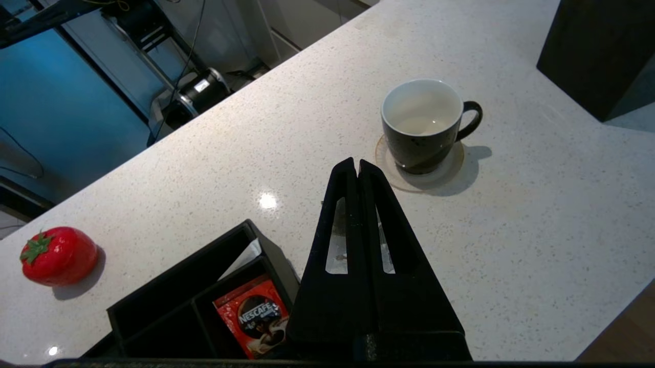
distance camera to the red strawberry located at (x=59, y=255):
409 millimeters
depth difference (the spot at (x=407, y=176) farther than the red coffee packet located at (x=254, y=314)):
117 millimeters
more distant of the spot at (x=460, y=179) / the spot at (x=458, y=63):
the spot at (x=458, y=63)
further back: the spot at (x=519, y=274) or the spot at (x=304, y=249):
the spot at (x=304, y=249)
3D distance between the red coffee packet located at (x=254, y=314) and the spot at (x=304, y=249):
111 millimeters
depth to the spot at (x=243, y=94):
596 millimeters
